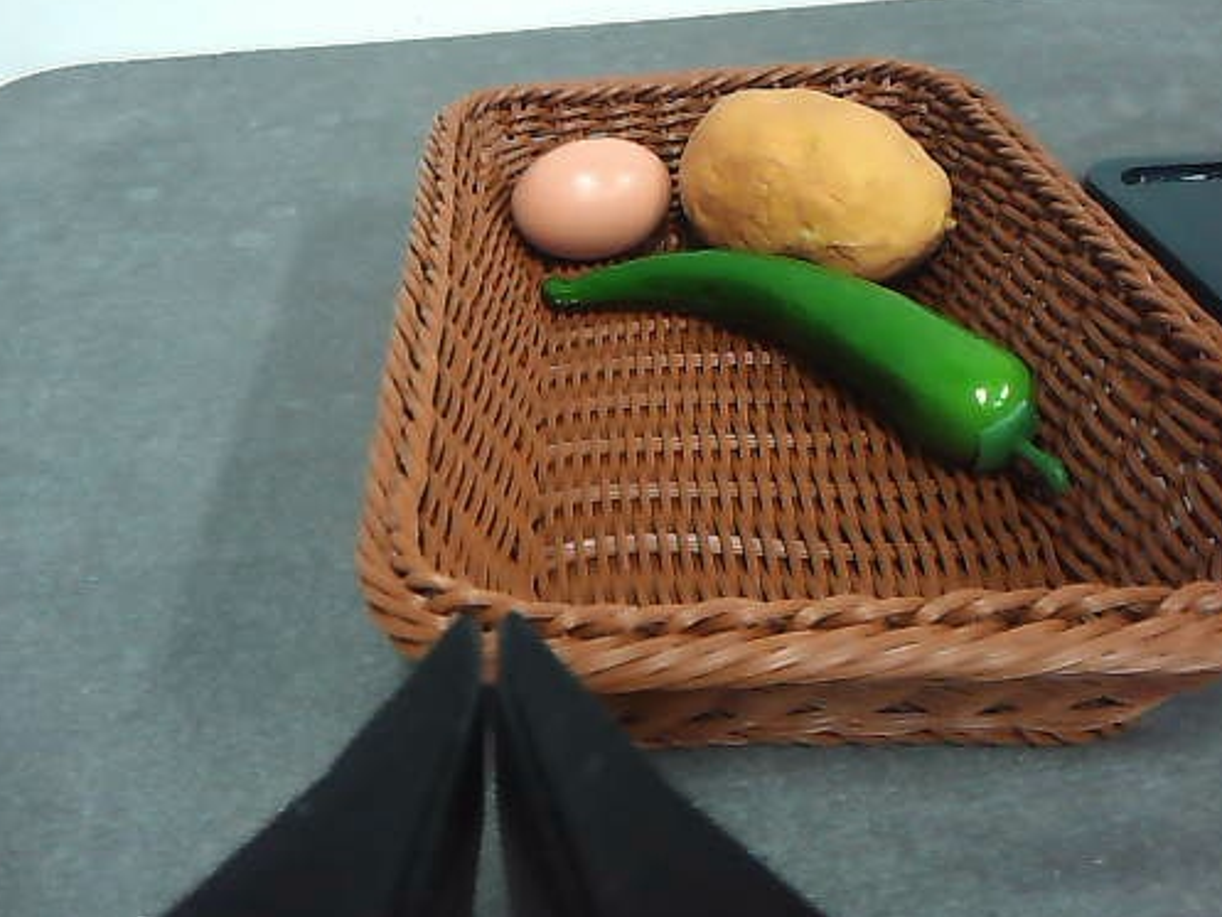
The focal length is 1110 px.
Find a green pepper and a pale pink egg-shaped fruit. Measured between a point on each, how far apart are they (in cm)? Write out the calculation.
Green pepper: at (950, 389), depth ≈ 29.1 cm
Pale pink egg-shaped fruit: at (588, 200), depth ≈ 39.2 cm
Gap across the image ≈ 10.7 cm
Depth gap = 39.2 - 29.1 = 10.1 cm
Distance = √(gap across the image² + depth gap²) = √(10.7² + 10.1²) = 14.7 cm
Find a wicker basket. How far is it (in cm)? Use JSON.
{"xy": [753, 569], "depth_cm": 28.0}
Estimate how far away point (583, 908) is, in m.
0.07
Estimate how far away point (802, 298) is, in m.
0.33
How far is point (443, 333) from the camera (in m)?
0.29
